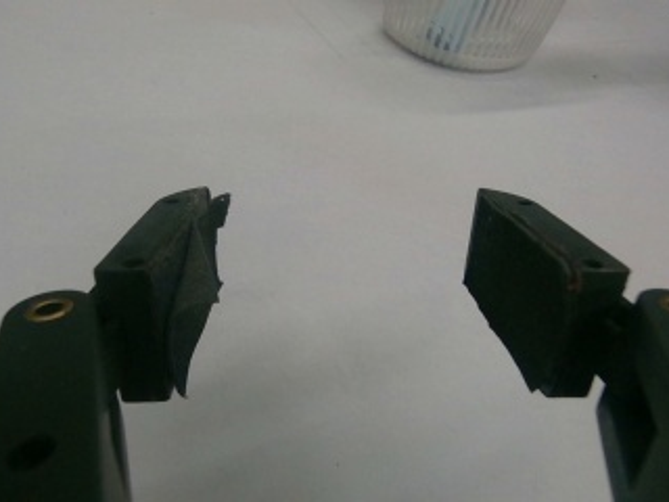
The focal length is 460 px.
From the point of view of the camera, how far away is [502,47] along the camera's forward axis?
0.320 meters

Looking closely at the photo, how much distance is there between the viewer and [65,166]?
0.191 metres

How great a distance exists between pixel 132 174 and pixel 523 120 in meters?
0.241

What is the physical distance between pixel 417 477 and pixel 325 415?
3.3 cm

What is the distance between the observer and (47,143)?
0.198 meters

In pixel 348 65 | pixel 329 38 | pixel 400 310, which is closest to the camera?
pixel 400 310

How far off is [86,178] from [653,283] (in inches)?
10.23

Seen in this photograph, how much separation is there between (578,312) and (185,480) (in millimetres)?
107

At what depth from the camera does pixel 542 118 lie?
0.307 m

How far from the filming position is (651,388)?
65 mm

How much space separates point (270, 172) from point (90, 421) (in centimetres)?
17.2

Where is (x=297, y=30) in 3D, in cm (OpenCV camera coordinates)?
(-2.7, -15.9, 32.6)

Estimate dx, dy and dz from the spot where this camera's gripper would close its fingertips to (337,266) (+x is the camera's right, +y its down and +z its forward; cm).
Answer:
(0.0, 1.1, 7.6)

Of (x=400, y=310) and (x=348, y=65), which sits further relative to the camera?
(x=348, y=65)

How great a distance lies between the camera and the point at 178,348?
3.37 inches

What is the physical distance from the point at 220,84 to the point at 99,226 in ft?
0.408

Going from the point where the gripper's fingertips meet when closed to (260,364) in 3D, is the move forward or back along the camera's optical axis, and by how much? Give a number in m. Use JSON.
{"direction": "forward", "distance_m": 0.041}

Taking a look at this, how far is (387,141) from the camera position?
252mm

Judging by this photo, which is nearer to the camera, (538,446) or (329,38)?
(538,446)

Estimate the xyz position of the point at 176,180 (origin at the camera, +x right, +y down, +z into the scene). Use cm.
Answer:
(-7.0, -3.1, 19.8)

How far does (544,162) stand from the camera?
270 millimetres

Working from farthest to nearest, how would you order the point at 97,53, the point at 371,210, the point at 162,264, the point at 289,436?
the point at 97,53
the point at 371,210
the point at 289,436
the point at 162,264

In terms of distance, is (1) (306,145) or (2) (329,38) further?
(2) (329,38)

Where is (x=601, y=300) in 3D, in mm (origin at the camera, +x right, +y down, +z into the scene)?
(45, 8, 78)

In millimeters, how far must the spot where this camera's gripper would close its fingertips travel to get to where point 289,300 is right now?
67

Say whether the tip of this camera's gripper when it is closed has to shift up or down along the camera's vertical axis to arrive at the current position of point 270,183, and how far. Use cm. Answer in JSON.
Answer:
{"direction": "up", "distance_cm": 2.7}

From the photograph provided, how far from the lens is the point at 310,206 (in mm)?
205
